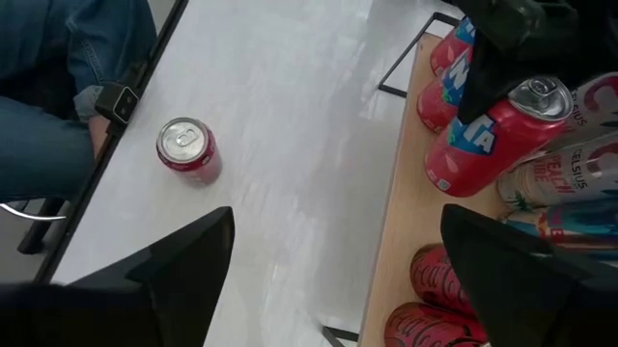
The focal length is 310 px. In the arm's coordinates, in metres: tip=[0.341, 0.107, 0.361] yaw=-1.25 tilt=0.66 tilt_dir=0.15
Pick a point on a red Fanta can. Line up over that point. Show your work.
Red Fanta can: at (483, 140)
Spot straight below the gripper: (279, 255)
Gap right in the picture ≈ 0.142 m
Gap up in the picture ≈ 0.080 m
Picture right, in the arm's axes = (cos(yaw), sin(yaw)) = (cos(-1.25), sin(-1.25)) = (0.315, -0.949)
Picture up, in the arm's axes = (-sin(yaw), cos(yaw)) = (0.949, 0.315)
Move = gap right × picture right + gap up × picture up = 0.142 × (0.315, -0.949) + 0.080 × (0.949, 0.315) = (0.121, -0.110) m
Goal = tip + move = (0.341, 0.107) + (0.121, -0.110) = (0.462, -0.003) m
Distance to move = √(0.121² + (-0.110)²) = 0.164 m
Lined up already (within 0.02 m)? 0.164 ≥ 0.02, so no
